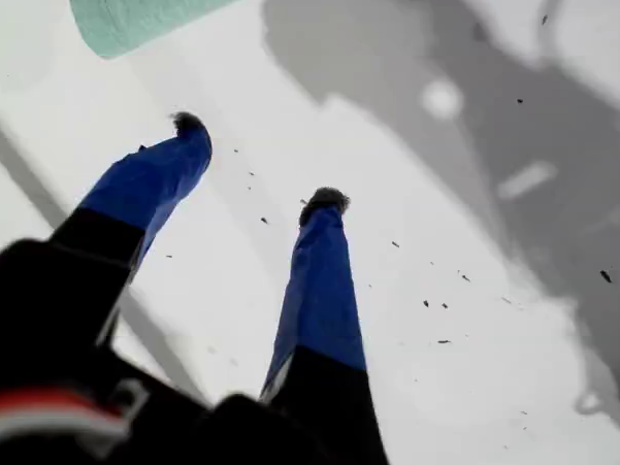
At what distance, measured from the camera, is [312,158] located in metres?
0.225

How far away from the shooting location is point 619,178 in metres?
0.180

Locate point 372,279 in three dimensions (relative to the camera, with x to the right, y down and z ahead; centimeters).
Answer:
(3.2, 2.4, 25.6)

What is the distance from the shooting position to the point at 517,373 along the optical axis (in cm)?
25.5

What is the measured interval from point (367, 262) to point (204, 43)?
12.4 centimetres

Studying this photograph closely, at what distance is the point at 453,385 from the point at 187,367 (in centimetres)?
20.4

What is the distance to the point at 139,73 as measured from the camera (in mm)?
235

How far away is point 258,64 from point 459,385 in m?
0.196

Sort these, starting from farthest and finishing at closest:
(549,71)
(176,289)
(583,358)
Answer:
(176,289), (583,358), (549,71)

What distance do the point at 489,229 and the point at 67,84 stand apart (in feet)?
0.710

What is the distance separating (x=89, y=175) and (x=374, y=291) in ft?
0.583

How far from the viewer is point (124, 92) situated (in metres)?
0.246

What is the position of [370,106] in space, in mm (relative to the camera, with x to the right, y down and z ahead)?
(24, -49, 200)

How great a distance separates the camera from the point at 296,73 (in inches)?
8.03

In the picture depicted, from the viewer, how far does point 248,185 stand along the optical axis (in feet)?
0.821

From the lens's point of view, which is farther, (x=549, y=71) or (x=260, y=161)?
(x=260, y=161)

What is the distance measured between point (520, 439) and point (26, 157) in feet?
1.087

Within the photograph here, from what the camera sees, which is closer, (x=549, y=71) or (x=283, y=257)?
(x=549, y=71)

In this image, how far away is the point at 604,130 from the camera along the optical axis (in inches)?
6.80

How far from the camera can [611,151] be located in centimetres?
17.6

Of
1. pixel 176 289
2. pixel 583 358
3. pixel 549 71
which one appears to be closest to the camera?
pixel 549 71

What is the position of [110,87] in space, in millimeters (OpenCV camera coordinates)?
(-97, -71, 248)

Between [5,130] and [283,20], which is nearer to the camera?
[283,20]
